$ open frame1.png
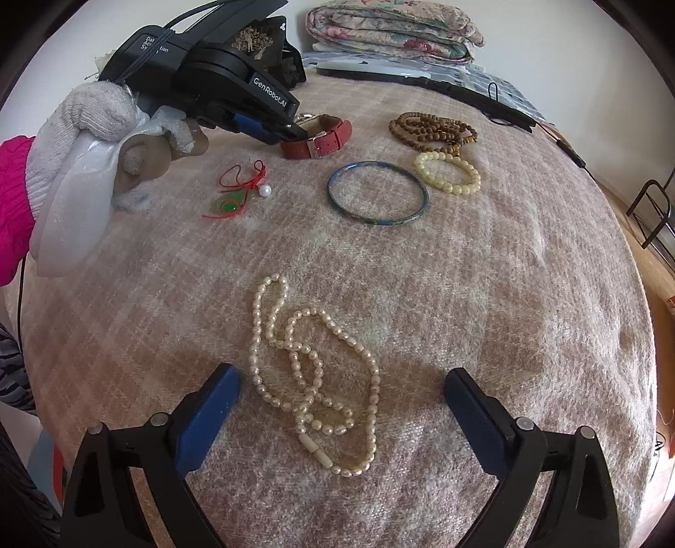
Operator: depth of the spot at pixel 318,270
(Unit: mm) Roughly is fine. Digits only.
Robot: 139
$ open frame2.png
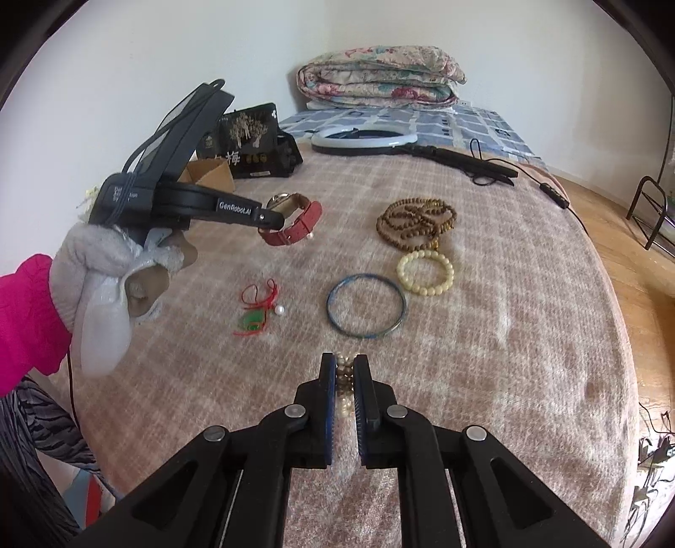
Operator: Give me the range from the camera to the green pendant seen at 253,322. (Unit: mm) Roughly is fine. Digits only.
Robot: 237
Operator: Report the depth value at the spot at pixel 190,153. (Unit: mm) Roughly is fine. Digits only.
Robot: 129
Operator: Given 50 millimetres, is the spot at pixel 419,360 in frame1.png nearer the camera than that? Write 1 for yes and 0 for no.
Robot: 0
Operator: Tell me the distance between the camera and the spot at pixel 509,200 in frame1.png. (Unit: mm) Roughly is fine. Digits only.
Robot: 175
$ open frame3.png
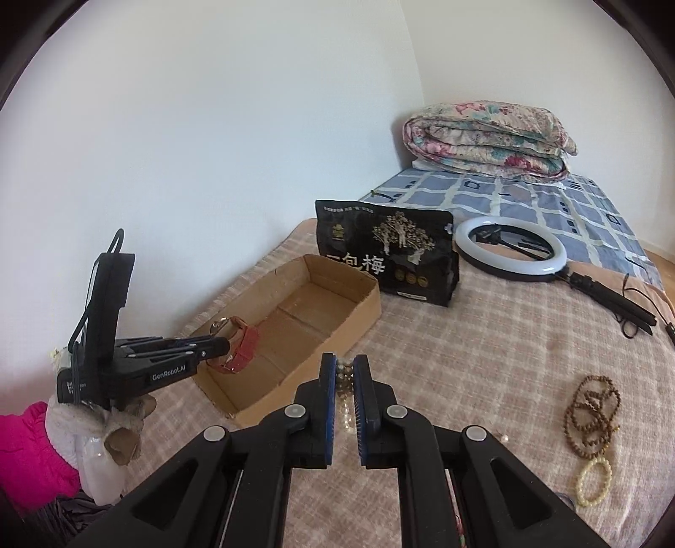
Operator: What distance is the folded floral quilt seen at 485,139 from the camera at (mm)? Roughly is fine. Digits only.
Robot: 782
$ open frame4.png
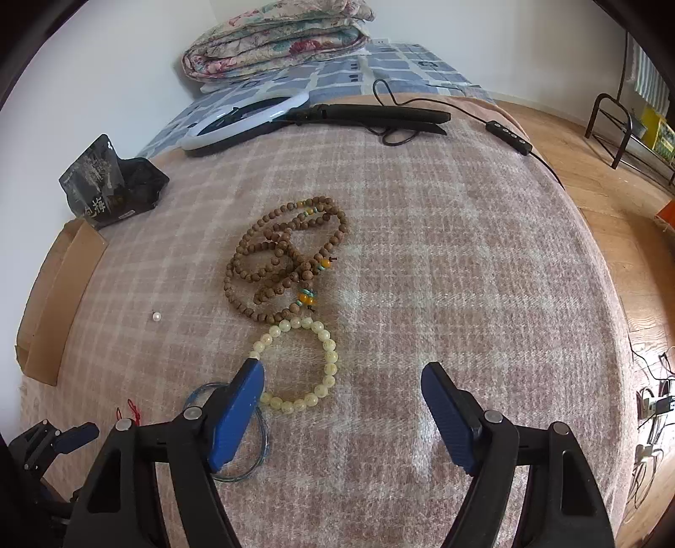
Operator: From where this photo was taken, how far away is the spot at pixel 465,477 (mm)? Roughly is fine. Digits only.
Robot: 109
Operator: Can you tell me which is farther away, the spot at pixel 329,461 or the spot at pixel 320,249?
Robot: spot at pixel 320,249
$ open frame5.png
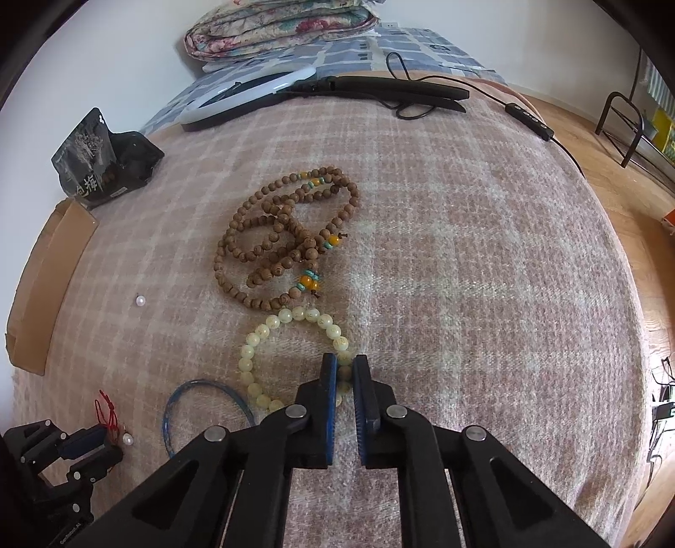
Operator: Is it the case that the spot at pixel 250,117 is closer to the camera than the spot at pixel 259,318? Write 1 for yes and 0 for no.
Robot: 0
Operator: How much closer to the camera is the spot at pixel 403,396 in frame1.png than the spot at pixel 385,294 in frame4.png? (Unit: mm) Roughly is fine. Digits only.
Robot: 66
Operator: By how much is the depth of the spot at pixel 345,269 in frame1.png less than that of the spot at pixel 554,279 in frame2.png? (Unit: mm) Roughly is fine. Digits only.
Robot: 84
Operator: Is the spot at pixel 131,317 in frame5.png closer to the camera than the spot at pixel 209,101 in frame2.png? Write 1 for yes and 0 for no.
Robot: 0
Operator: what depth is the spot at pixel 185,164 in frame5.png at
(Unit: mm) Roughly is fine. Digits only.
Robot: 254
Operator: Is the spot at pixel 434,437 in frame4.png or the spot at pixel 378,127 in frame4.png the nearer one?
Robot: spot at pixel 434,437 in frame4.png
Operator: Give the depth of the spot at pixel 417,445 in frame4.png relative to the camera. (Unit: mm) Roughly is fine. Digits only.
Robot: 124
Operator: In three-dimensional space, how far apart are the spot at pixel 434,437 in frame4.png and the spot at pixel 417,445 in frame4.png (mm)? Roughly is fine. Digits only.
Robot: 12
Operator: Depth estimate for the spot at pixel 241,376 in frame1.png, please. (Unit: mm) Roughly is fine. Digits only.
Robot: 110
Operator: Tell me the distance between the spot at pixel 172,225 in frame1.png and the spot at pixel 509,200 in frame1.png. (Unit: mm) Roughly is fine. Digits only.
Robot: 272
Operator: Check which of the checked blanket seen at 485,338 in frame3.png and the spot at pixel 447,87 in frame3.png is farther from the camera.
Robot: spot at pixel 447,87 in frame3.png
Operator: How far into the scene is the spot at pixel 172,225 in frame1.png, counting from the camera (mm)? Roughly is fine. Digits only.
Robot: 162
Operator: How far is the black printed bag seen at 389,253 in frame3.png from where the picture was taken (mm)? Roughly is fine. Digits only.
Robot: 390
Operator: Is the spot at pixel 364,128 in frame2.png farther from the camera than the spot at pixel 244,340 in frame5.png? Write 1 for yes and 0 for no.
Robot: 1
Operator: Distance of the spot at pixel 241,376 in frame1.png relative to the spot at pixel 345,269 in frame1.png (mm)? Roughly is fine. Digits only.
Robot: 76
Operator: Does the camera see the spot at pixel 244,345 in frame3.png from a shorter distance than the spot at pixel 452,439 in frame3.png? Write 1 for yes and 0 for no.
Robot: 0
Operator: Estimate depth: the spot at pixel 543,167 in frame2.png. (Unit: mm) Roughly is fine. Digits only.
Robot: 469
